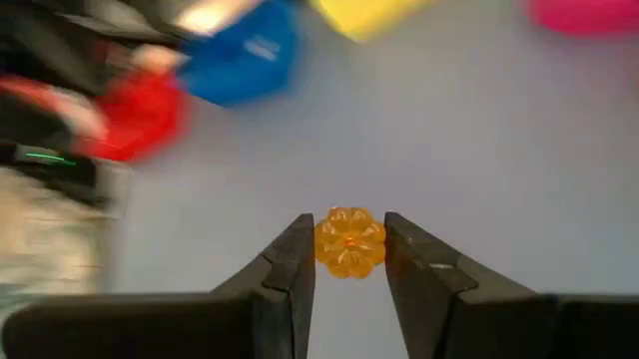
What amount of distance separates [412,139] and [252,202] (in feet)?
0.576

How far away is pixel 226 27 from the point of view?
0.447m

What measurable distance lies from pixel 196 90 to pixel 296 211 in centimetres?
22.7

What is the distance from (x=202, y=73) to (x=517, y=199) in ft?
1.329

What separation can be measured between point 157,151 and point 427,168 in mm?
417

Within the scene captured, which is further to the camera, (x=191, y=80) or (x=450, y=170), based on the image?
(x=191, y=80)

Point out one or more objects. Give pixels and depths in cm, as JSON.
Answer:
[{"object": "small orange pumpkin", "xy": [348, 240], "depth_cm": 9.8}]

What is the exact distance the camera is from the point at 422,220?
241mm

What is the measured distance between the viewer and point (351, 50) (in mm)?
366

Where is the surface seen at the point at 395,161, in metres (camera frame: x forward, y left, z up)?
(0.275, -0.066, 0.013)

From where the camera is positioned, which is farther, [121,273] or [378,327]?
[121,273]

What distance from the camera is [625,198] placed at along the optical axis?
0.186 m

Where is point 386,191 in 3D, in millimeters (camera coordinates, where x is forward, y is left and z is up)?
(267, -56, -13)

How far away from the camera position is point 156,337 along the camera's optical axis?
0.035 metres

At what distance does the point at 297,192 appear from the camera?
317 millimetres

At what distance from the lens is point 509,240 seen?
207 mm

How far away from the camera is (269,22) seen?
42.3cm

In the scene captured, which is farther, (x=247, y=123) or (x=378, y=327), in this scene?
(x=247, y=123)
